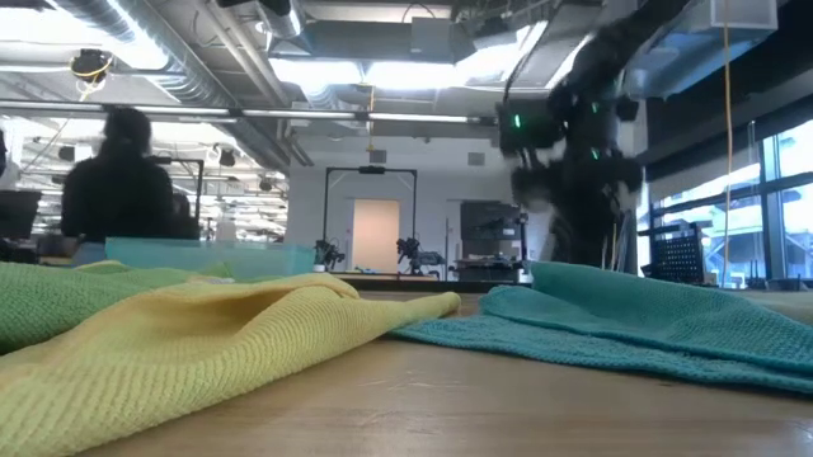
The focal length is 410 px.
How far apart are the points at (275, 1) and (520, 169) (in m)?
0.29
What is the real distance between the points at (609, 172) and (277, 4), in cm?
32.8
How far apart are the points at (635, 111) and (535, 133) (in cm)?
11.1
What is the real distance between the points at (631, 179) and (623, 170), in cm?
1.1
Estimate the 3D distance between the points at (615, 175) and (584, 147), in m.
0.09
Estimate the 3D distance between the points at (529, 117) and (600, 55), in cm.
9.6
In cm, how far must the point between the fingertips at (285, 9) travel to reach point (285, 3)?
0.6
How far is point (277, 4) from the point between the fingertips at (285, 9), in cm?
0.8
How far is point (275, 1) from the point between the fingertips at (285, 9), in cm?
1.1
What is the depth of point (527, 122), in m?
0.49
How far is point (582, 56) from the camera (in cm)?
46.5
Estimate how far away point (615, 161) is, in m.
0.37
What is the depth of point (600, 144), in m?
0.45
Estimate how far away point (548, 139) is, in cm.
49.2
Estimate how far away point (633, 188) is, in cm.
37.4
